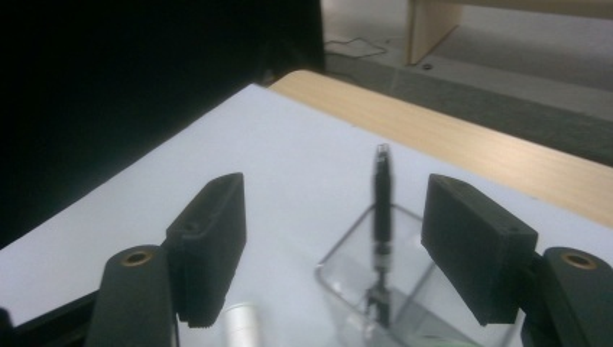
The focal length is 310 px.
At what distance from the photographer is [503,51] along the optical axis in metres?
1.652

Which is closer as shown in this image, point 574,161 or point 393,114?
point 574,161

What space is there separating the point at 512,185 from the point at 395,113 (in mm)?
169

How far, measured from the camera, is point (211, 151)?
39.9 centimetres

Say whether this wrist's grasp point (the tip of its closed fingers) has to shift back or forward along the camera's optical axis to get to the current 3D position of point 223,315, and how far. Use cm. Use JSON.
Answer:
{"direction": "forward", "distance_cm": 14.1}

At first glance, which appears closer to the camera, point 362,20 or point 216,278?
point 216,278

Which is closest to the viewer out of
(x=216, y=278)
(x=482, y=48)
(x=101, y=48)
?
(x=216, y=278)

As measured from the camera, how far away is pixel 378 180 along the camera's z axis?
0.169 m

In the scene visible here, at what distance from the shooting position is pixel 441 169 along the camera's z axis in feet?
1.056

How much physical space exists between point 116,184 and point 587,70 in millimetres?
1940

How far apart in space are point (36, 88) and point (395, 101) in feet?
1.947

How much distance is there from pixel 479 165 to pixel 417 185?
0.293 feet

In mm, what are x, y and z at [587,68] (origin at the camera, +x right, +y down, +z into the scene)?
(1316, -495, 1453)

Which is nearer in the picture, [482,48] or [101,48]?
[101,48]

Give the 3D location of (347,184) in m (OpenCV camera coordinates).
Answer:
(0.044, 0.010, 0.328)

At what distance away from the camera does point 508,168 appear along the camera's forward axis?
1.100ft

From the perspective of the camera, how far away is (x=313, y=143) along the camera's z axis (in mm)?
379

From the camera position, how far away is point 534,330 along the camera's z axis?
0.211 feet

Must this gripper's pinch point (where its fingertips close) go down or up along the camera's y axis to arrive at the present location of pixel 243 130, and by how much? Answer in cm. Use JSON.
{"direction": "up", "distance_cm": 6.7}

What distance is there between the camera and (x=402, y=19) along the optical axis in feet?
6.824

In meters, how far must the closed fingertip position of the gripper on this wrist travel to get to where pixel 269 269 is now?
0.183

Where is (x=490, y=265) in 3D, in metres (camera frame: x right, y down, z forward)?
(0.042, 0.021, 0.071)

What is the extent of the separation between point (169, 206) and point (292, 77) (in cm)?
30.4

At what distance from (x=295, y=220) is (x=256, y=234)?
0.040m

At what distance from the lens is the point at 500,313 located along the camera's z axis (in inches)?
2.84

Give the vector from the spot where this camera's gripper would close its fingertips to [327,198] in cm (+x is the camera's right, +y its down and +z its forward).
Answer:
(1.3, 1.6, 20.6)

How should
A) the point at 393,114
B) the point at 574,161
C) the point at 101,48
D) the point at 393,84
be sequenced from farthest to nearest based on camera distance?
the point at 393,84
the point at 101,48
the point at 393,114
the point at 574,161
